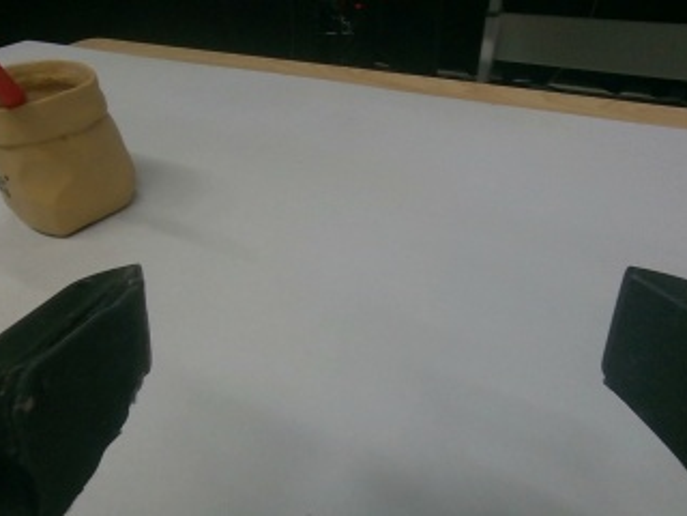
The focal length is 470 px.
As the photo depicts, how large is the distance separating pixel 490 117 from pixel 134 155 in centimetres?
28.1

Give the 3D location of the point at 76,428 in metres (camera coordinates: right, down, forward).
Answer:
(-0.037, 0.024, 0.063)

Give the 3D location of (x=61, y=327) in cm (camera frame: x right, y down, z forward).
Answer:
(-3.8, 1.0, 6.2)

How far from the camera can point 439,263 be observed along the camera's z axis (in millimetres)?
244

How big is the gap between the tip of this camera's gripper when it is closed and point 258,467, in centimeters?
9.1

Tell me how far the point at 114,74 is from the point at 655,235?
0.505 m

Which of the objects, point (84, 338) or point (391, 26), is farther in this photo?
point (391, 26)

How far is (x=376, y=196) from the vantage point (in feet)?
0.962

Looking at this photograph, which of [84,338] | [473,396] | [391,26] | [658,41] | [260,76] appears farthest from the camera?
[391,26]

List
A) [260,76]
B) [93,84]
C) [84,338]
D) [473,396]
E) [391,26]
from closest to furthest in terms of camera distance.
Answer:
[84,338] → [473,396] → [93,84] → [260,76] → [391,26]

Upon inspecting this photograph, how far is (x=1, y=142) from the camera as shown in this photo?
0.225 m

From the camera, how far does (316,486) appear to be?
0.517ft

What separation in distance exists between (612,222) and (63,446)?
28.5cm

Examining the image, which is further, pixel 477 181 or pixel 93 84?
pixel 477 181

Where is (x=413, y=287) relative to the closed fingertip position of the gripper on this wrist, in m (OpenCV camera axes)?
(0.029, 0.008, 0.119)

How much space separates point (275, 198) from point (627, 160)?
239 mm

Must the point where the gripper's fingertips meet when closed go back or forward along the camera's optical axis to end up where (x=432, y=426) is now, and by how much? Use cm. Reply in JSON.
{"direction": "forward", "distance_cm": 6.2}

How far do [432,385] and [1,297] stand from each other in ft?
0.707

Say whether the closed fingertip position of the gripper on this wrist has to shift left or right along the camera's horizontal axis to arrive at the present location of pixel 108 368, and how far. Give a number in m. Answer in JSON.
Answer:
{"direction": "left", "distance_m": 0.041}

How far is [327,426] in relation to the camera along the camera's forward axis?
0.573 feet

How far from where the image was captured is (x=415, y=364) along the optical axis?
19.6cm

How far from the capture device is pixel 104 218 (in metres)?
0.280

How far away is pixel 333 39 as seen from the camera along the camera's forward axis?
5.945ft

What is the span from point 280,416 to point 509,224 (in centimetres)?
16.9

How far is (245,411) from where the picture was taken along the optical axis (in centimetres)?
17.9

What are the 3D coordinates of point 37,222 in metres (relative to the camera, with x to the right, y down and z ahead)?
(-0.173, -0.020, 0.257)

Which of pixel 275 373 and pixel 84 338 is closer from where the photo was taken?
pixel 84 338
